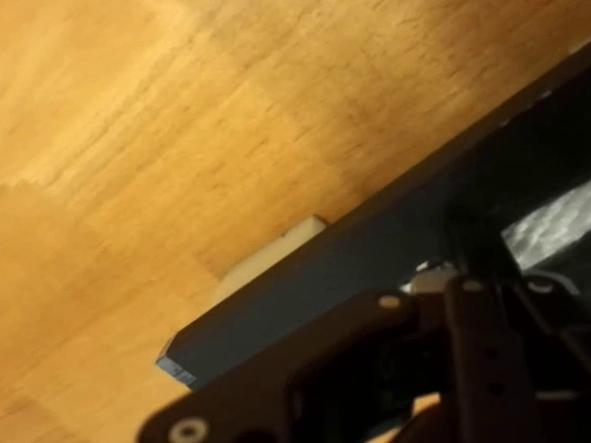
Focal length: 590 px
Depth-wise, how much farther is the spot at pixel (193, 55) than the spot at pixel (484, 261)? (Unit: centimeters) around 8.6 cm
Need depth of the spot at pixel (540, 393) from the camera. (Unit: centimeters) around 9.6 cm
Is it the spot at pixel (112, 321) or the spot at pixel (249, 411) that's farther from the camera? the spot at pixel (112, 321)
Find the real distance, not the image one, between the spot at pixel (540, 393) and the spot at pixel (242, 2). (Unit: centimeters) around 16.4 cm
